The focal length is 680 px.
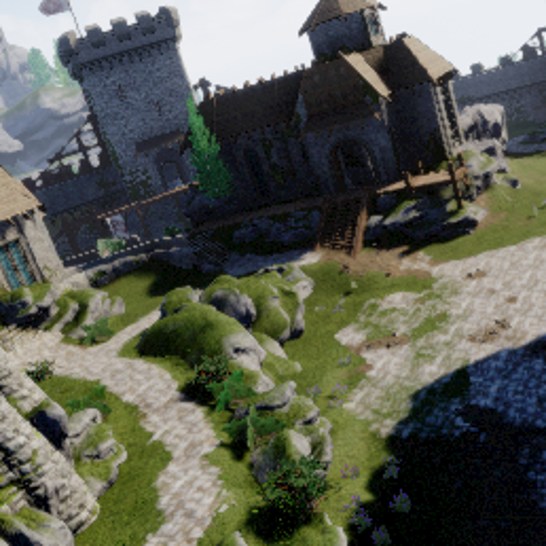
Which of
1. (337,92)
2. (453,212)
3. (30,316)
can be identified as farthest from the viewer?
(337,92)

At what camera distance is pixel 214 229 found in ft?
171

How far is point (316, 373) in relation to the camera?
30.7m

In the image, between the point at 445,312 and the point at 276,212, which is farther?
the point at 276,212

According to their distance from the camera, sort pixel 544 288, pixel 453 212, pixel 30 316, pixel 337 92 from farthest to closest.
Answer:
pixel 337 92, pixel 453 212, pixel 30 316, pixel 544 288

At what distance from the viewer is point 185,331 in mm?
32300

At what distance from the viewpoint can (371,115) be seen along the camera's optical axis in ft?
148

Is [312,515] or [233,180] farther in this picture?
[233,180]

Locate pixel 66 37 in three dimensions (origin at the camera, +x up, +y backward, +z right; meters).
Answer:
(22.53, -65.76, -19.43)

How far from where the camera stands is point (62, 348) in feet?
122

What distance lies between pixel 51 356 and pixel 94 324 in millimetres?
2934

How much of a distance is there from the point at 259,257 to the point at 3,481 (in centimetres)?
2880

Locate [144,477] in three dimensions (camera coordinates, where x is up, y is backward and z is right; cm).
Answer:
(-683, -2317, -422)

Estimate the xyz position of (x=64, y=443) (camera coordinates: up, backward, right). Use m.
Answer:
(-5.45, -22.35, -6.61)

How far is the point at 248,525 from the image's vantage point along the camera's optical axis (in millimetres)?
19457

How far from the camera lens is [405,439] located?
2414 cm

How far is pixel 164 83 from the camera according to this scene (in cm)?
6996

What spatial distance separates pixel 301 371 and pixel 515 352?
31.6 ft

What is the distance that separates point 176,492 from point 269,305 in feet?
53.0

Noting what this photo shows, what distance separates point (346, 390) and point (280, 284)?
38.9 feet

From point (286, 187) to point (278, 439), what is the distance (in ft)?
113

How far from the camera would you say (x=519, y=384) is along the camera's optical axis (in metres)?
25.0

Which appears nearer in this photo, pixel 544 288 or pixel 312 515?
pixel 312 515
